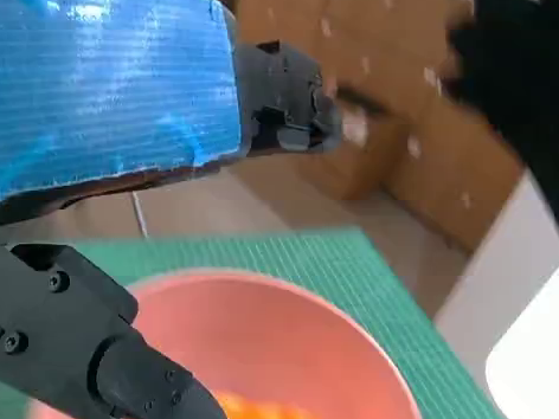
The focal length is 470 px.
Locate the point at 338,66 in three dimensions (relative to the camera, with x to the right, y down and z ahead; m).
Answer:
(0.256, -0.632, 2.137)

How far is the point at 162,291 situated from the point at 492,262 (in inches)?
35.87

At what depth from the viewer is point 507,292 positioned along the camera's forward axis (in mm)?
1000

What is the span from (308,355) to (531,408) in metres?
0.951

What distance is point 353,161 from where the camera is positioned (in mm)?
1885

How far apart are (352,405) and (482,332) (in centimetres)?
90.2

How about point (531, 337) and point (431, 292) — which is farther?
point (431, 292)

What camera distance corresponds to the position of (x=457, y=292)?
3.655 feet

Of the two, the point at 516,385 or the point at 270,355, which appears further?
the point at 516,385

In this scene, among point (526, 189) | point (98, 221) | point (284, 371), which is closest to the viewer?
point (284, 371)

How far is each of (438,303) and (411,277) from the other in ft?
0.433

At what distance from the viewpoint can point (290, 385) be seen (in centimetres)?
30.7

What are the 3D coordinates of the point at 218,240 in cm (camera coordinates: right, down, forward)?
(-6.7, 3.4, 50.1)

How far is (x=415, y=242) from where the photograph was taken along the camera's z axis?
72.15 inches

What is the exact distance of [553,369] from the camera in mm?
969

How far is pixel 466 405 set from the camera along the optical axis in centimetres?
38.5

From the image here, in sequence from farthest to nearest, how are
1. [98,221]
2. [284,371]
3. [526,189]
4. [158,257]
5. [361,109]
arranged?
[361,109]
[98,221]
[526,189]
[158,257]
[284,371]

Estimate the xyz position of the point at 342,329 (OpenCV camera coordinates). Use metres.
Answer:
(0.040, 0.078, 0.299)

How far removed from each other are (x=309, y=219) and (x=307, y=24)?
38.96 inches

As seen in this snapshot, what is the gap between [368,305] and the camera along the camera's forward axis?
0.464 m

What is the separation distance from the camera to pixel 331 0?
209.0 centimetres

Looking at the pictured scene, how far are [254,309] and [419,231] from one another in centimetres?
168.4

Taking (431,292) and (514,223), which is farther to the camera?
(431,292)
